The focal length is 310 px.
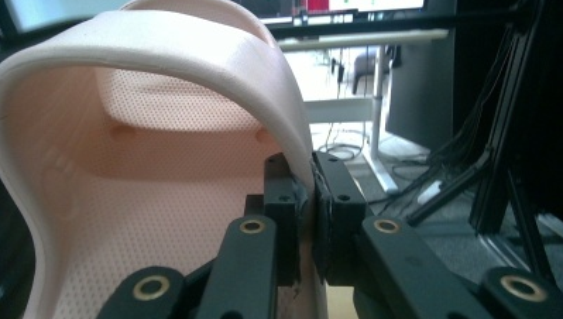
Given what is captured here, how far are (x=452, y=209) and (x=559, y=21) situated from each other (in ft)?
2.590

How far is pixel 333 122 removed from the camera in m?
1.793

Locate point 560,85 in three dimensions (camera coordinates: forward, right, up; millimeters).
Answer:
(944, 847, 225)

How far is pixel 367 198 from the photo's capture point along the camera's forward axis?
153.7 cm

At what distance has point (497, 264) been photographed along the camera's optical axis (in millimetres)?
1092

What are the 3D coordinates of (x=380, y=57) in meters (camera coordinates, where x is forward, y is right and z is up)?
(1.615, 0.517, 0.537)

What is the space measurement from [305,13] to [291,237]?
1672mm

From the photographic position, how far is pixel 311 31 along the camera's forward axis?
967 mm

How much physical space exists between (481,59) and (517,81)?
19.5 centimetres

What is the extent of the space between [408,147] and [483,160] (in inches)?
31.00

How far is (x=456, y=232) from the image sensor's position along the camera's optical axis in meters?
1.249

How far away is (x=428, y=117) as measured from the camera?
1.531 m

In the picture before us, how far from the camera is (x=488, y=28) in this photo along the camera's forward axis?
1.068 meters

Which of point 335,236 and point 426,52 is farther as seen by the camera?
point 426,52

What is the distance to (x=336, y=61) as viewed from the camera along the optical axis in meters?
2.889

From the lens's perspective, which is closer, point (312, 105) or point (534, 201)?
point (534, 201)

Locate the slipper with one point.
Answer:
[153, 131]

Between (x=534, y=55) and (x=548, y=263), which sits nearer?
(x=534, y=55)
